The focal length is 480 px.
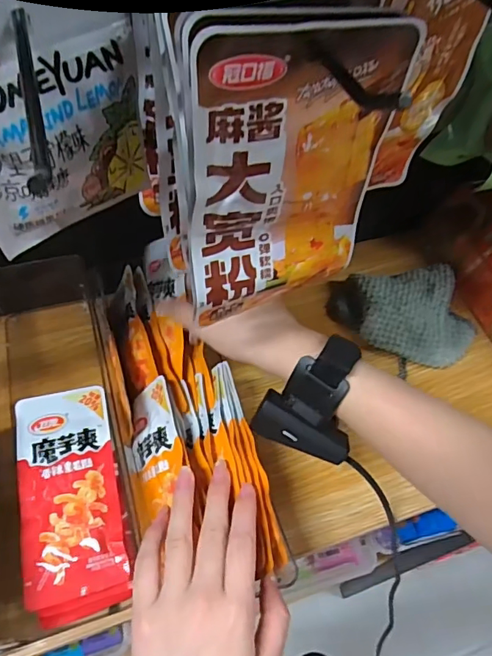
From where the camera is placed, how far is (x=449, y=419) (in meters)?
0.274

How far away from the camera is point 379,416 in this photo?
28.8cm

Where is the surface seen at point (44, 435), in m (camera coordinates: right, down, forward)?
(-0.157, 0.084, 0.376)

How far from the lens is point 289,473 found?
40.5 cm

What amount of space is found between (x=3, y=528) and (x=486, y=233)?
519mm

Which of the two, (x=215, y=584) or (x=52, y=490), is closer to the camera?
(x=215, y=584)

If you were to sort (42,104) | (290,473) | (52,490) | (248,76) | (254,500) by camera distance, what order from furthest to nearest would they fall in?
(290,473)
(52,490)
(254,500)
(42,104)
(248,76)

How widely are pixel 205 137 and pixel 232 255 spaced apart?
0.222 feet

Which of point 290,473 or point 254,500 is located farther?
point 290,473

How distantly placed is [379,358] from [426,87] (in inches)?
10.29

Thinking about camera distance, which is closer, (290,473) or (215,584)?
(215,584)

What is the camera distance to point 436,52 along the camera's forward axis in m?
0.257

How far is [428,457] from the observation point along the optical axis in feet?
0.907

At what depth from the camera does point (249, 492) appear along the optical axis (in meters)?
0.321

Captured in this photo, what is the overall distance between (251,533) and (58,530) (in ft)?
0.463

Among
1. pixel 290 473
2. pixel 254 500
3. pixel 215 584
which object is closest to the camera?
pixel 215 584

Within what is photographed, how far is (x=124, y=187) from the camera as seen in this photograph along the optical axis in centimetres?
26.1

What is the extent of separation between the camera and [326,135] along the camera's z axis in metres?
0.193

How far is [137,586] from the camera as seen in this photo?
28.7 cm

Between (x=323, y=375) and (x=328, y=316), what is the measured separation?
0.702 ft

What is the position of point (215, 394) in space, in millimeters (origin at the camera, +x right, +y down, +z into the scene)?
(-24, 52, 376)

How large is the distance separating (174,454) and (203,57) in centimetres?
26.1

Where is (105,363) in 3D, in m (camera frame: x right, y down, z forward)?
(-0.112, 0.029, 0.384)
